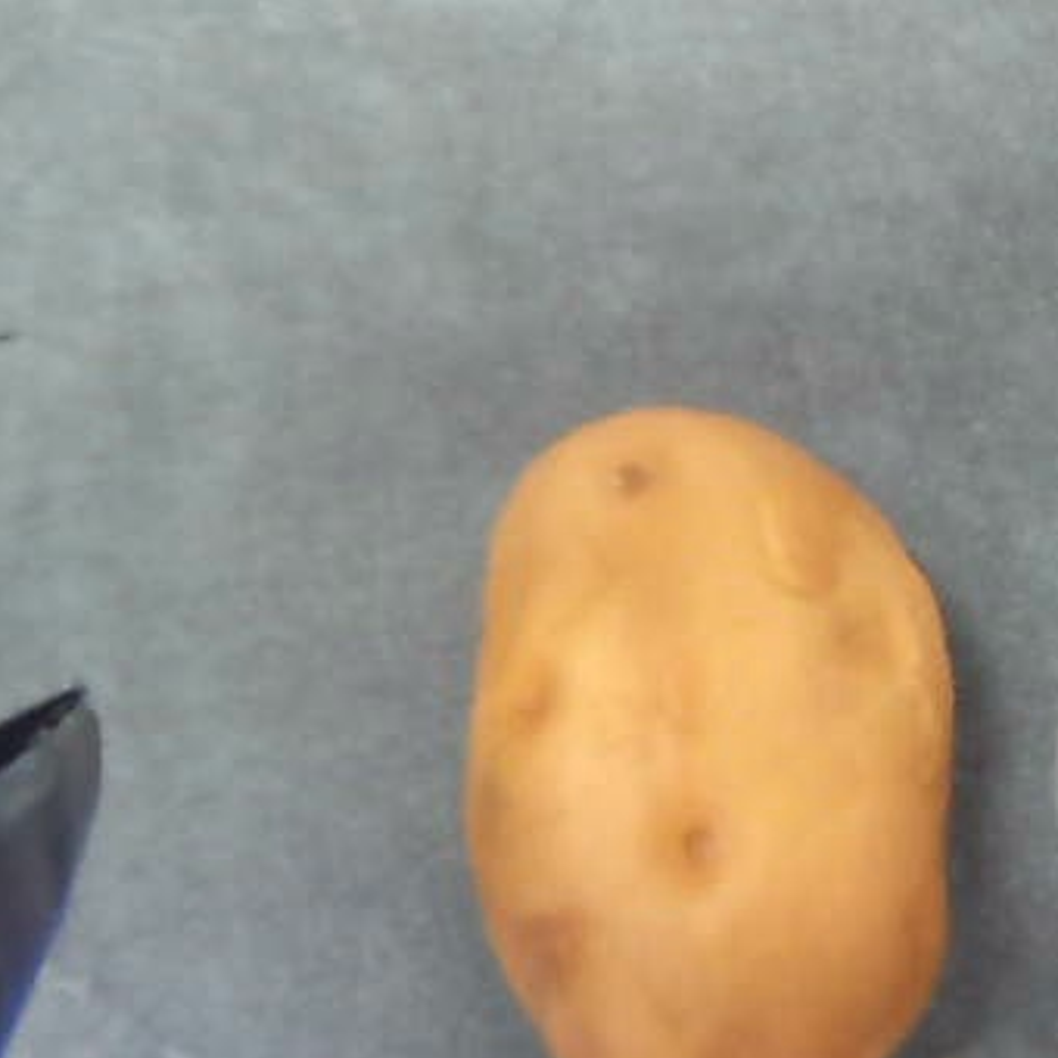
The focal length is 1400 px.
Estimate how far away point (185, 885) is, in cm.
20.6
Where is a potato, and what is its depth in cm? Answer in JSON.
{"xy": [707, 757], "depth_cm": 15.3}
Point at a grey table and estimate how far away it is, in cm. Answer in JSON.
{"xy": [524, 88], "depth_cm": 25.2}
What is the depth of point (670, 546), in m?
0.166
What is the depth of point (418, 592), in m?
0.220
